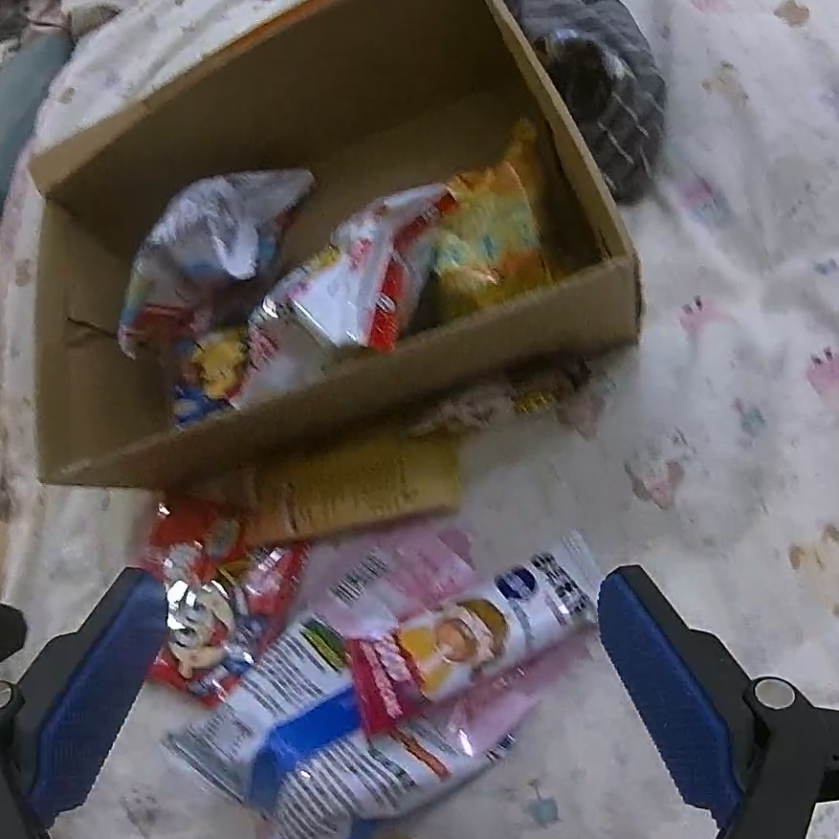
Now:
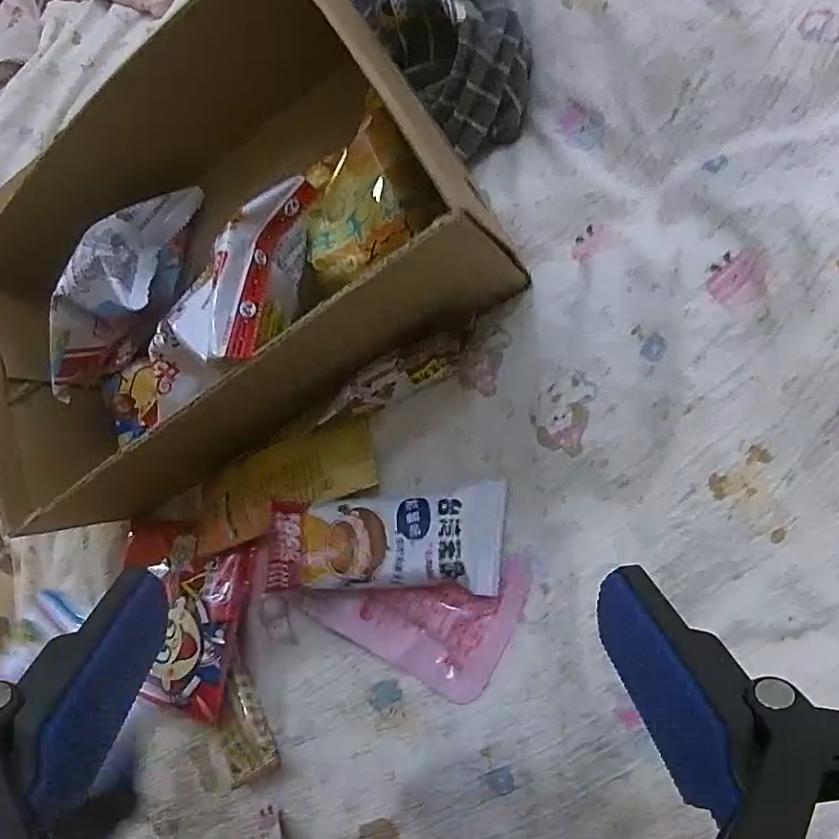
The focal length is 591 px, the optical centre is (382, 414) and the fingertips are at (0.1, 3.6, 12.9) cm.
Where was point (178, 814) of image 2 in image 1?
[160, 803]
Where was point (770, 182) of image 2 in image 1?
out of view
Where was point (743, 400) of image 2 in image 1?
[827, 483]
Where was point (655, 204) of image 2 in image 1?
[761, 291]
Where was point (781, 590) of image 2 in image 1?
[836, 657]
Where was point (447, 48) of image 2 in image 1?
[589, 98]
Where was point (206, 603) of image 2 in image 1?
[246, 592]
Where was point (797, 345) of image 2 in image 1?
out of view
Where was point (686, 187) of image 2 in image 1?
[796, 282]
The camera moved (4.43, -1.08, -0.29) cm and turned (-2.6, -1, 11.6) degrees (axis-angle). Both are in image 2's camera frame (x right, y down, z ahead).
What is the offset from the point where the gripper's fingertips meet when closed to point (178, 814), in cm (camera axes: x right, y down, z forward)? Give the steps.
In image 1: (160, 803)
Lens distortion: too large to triangulate
Depth by eye ≈ 25.8 cm
Right of the camera ≈ -11.3 cm
Down from the camera ≈ 22.2 cm
From the fingertips = (right, down, depth) − fingertips = (-11.3, 22.2, 25.8) − (0.1, 3.6, 12.9) = (-11.4, 18.6, 12.9) cm
Between the fingers? no
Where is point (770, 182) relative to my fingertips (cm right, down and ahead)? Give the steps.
In image 1: out of view, so can't triangulate
Depth by eye ≈ 16.9 cm
Right of the camera ≈ 14.2 cm
Down from the camera ≈ -8.5 cm
From the fingertips = (right, down, depth) − fingertips = (14.2, -8.5, 16.9) − (0.1, 3.6, 12.9) = (14.1, -12.1, 4.0) cm
Between the fingers? no
